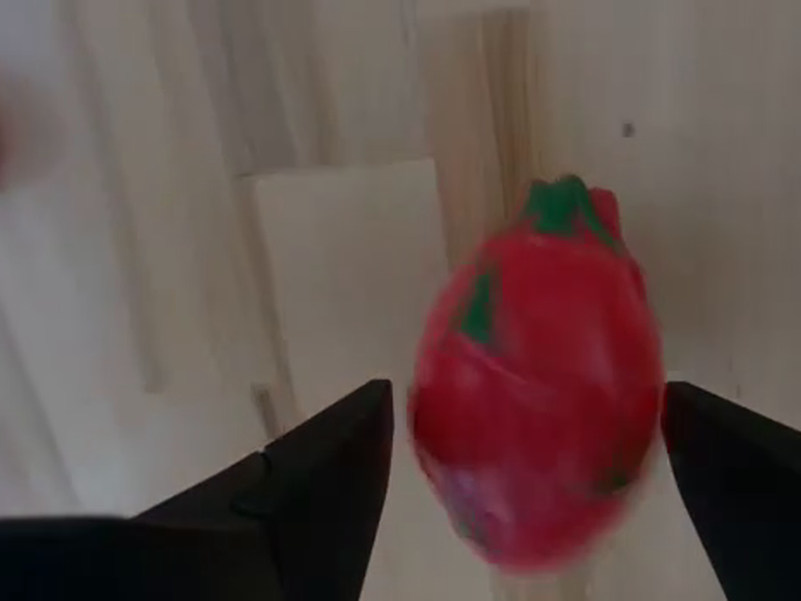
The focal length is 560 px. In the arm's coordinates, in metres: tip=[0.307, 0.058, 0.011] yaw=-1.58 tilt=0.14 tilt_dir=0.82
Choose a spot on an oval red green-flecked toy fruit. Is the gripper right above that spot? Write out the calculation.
Oval red green-flecked toy fruit: at (537, 376)
Going straight down, the gripper lands at: (530, 410)
Offset right in the picture ≈ 0.001 m
Offset up in the picture ≈ 0.016 m
Picture right, in the arm's axes = (cos(yaw), sin(yaw)) = (cos(-1.58), sin(-1.58)) = (-0.009, -1.000)
Picture up, in the arm's axes = (-sin(yaw), cos(yaw)) = (1.000, -0.009)
Move = offset right · picture right + offset up · picture up = 0.001 · (-0.009, -1.000) + 0.016 · (1.000, -0.009) = (0.016, -0.001) m
Target = tip + move = (0.307, 0.058) + (0.016, -0.001) = (0.323, 0.057) m
Distance to move = √(0.016² + (-0.001)²) = 0.016 m
Lined up (within 0.02 m)? 0.016 < 0.02, so yes
